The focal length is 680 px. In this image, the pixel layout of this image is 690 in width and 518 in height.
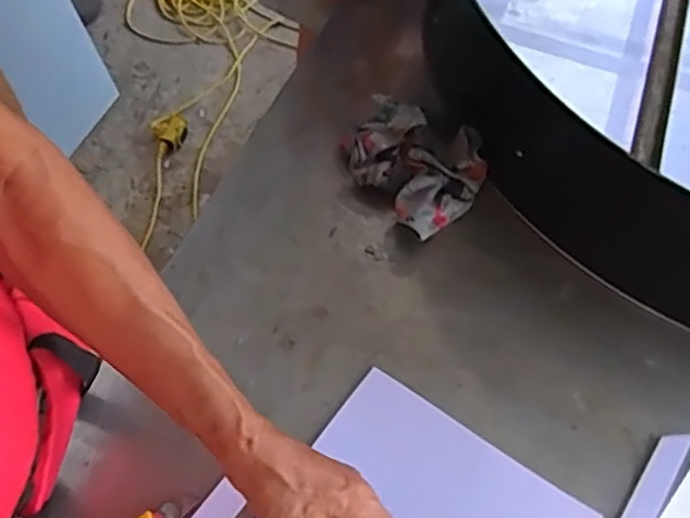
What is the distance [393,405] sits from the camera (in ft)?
1.966

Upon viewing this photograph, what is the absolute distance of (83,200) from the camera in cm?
41.8

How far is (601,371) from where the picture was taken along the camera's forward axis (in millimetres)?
598

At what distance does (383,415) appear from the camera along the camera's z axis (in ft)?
1.960

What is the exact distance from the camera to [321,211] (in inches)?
28.28

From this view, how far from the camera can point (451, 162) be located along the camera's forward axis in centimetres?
70.8

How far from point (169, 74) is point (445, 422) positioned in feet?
5.123

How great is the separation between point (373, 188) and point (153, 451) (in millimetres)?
331

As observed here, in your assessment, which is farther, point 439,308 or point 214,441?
point 439,308

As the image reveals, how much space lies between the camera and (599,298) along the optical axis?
63.2 centimetres

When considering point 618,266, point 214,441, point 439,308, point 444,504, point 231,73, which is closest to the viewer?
point 214,441

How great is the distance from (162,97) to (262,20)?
37.6 centimetres

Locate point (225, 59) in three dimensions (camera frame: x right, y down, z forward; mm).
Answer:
(-332, -556, 1903)

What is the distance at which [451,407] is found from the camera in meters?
0.593

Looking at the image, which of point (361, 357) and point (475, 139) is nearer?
point (361, 357)

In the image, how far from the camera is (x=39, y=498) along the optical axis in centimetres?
45.8

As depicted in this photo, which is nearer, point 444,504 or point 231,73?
point 444,504

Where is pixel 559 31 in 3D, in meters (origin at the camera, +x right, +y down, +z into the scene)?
(0.289, -0.307, 0.919)

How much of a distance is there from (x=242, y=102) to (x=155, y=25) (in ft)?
1.451

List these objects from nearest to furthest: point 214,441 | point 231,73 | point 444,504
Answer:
point 214,441
point 444,504
point 231,73

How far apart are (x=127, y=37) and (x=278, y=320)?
1581mm

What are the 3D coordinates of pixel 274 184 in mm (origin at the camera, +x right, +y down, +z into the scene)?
(-77, -82, 748)

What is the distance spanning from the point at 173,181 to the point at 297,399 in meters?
1.213
